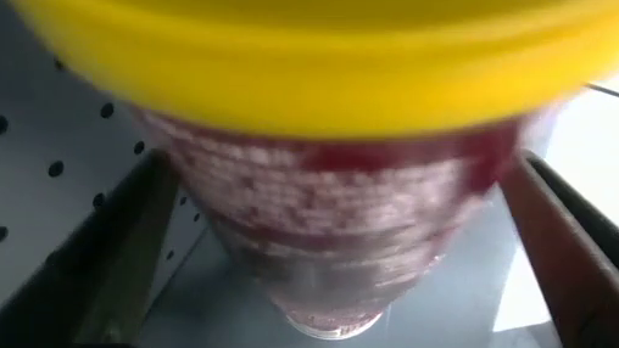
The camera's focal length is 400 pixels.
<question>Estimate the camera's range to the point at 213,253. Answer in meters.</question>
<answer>0.227 meters.</answer>
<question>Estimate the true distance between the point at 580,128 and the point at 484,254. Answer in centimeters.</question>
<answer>11.5 centimeters.</answer>
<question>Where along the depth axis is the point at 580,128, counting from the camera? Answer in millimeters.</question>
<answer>253 millimeters.</answer>
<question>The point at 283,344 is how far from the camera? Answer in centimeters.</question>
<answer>19.7 centimeters.</answer>
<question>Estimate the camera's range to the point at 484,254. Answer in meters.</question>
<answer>0.211 meters.</answer>
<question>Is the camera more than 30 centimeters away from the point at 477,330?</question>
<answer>No.</answer>
